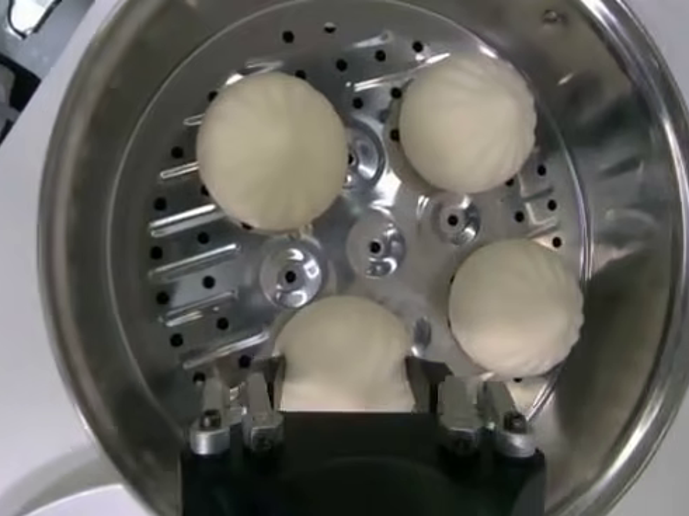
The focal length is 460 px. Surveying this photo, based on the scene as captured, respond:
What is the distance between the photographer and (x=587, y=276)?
0.284 m

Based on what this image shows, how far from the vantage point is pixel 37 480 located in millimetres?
344

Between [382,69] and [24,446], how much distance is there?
37.9 cm

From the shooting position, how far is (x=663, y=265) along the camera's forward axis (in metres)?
0.233

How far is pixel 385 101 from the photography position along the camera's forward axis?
264 mm

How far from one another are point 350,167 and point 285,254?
0.061 meters

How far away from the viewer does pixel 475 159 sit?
237mm

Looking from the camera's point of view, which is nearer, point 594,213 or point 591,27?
point 591,27

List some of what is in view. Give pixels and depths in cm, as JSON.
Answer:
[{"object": "tray", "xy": [208, 303], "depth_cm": 23.9}]

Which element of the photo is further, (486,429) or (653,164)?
(653,164)

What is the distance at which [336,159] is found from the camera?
0.225m

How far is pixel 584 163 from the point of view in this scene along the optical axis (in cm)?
28.1

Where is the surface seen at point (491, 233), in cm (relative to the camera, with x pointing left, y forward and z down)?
(-8.9, 28.1, -1.5)

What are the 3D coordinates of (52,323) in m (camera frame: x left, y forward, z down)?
(0.107, 0.162, 0.024)

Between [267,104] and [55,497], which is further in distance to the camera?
[55,497]

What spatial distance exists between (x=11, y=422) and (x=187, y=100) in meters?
0.293

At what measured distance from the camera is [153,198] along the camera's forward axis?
23.1cm

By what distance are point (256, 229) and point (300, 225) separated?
2.9 cm
